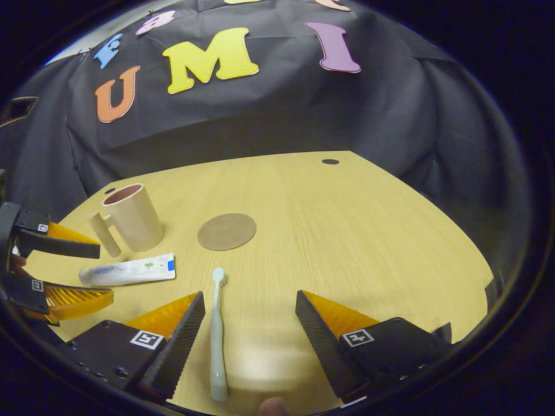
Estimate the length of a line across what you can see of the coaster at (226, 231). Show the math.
Real span ≈ 9.2 cm
Edges: (197, 239), (256, 224)
Apparent span = √((256 − 197)² + (239 − 224)²) = 61 px
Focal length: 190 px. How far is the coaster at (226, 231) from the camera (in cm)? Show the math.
Distance from the camera = focal length × real span / apparent span = 190 × 9.2 / 61 = 28.7 cm
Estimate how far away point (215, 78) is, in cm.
46.9
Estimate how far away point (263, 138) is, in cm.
58.9
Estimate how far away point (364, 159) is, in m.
0.494
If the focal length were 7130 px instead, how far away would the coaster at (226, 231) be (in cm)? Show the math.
Distance from the camera = focal length × real span / apparent span = 7130 × 9.2 / 61 = 1075.3 cm
